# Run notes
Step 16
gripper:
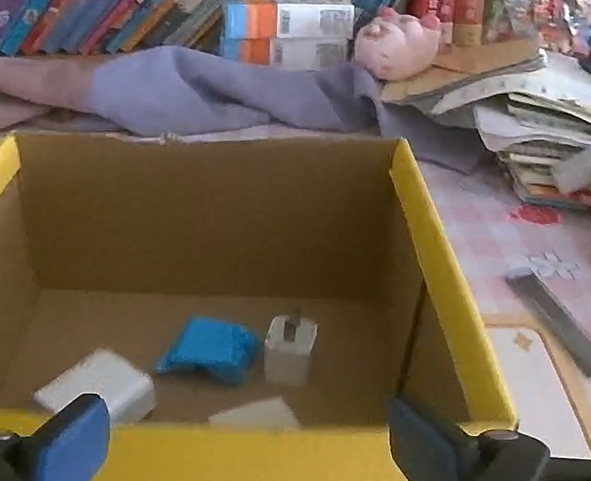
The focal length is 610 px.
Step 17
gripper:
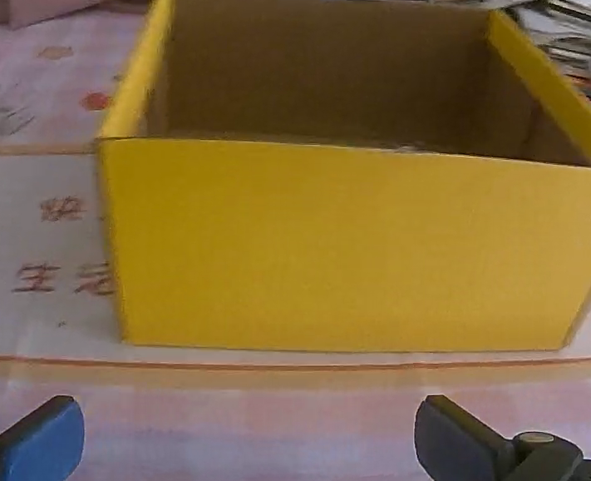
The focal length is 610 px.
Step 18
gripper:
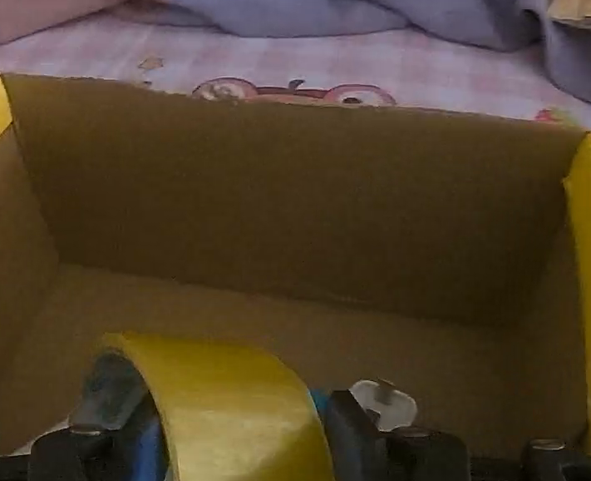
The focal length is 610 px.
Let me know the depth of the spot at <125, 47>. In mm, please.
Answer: Approx. 492 mm.
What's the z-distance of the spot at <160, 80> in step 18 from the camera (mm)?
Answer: Approx. 450 mm.
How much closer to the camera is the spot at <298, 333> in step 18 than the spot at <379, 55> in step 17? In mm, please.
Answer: 145 mm.
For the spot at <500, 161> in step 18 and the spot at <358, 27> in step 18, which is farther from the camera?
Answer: The spot at <358, 27> in step 18.
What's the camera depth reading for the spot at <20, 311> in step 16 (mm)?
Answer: Approx. 374 mm.
